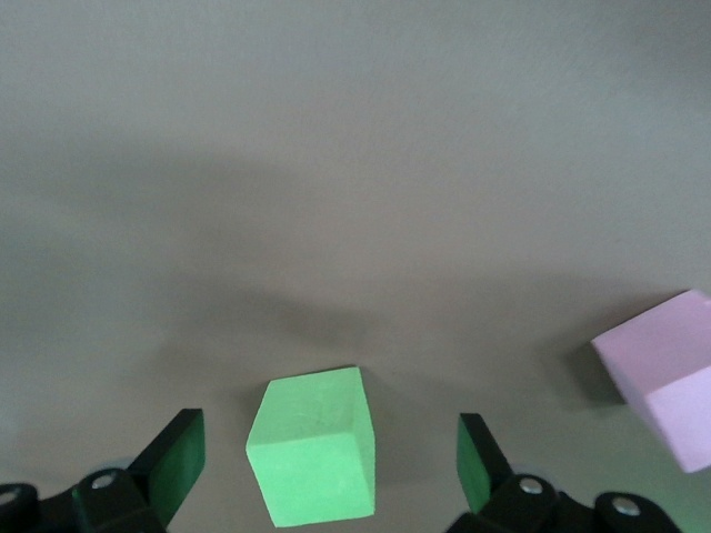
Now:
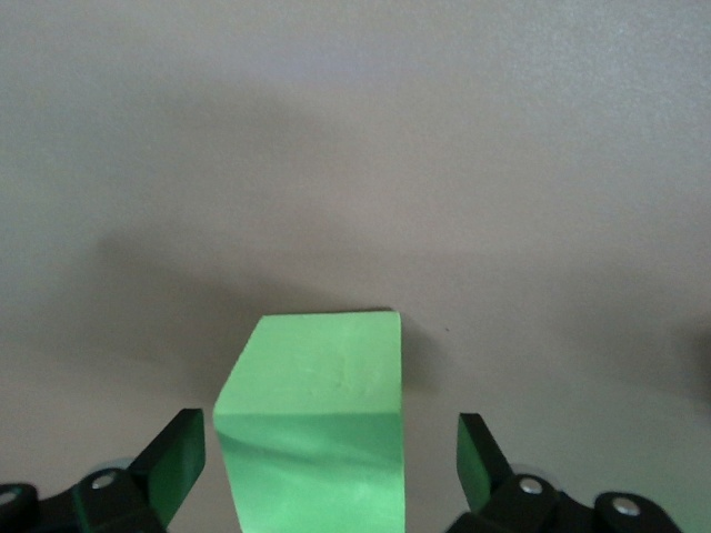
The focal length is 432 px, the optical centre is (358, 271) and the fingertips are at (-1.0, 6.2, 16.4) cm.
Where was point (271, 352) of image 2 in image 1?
[277, 407]
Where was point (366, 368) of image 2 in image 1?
[335, 408]
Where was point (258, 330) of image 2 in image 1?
[268, 391]
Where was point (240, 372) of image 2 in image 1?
[259, 420]
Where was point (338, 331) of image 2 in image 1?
[318, 385]
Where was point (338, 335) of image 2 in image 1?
[318, 388]
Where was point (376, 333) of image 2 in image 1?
[343, 383]
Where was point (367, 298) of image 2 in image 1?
[336, 360]
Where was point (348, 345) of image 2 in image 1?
[325, 394]
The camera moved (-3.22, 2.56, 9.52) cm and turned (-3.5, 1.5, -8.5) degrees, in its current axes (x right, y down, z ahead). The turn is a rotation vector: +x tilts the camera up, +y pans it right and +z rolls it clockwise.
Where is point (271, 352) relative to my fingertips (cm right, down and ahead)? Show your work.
Same point in image 1: (277, 407)
Lens distortion: small, but the parallax is too slight for a reliable depth
Estimated depth: about 15.7 cm
Right of the camera = (x - centre x) * depth / focal length = (271 - 358) * 15.7 / 432 = -3.2 cm
Down from the camera = (y - centre y) * depth / focal length = (352 - 271) * 15.7 / 432 = 2.9 cm
From the fingertips = (right, down, depth) - fingertips = (-3.2, 2.9, 15.7) - (-1.0, 6.2, 16.4) = (-2.2, -3.3, -0.7) cm
Would closing now pinch that exact spot? no
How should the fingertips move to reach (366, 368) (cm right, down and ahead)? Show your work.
Same point in image 1: (335, 408)
Lens distortion: small
With the camera's turn undone = (335, 408) rotated by (3.5, -1.5, 8.5) degrees = (306, 374)
Disparity in x = 306 - 366 = -60 px
Pixels from centre = 306 - 358 = -52 px
Depth = (focal length * move right - pixels from centre * move ahead) / disparity = (432 * (-3.22) - (-52) * 9.52) / (-60) = (-1391.04 - (-495.04)) / (-60) = -896 / (-60) = 14.9 cm
Right of the camera = (x - centre x) * depth / focal length = (366 - 358) * 14.9 / 432 = 0.3 cm
Down from the camera = (y - centre y) * depth / focal length = (368 - 271) * 14.9 / 432 = 3.3 cm
From the fingertips = (right, down, depth) - fingertips = (0.3, 3.3, 14.9) - (-1.0, 6.2, 16.4) = (1.3, -2.9, -1.5) cm
Would closing now pinch that exact spot? no
